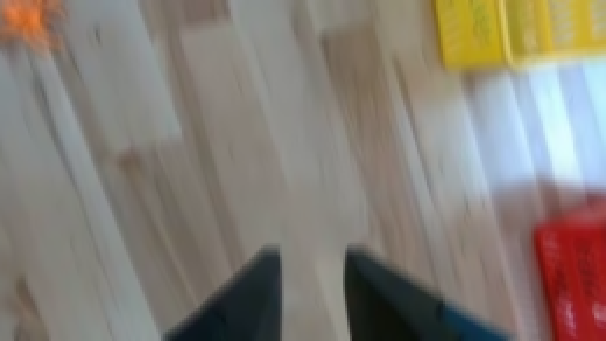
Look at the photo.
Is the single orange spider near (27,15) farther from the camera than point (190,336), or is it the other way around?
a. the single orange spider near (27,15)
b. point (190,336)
a.

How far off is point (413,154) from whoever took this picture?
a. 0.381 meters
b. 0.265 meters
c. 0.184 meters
b.

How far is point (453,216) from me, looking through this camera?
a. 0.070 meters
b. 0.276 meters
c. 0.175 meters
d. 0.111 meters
b.

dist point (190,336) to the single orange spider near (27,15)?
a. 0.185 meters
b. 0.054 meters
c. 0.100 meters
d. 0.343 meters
a.

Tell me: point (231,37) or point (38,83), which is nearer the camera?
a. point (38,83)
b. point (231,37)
a.

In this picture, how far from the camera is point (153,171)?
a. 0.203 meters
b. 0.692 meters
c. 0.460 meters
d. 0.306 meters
a.

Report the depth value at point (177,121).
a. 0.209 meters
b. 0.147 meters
a.

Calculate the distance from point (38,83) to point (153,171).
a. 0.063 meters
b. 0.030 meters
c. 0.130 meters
a.

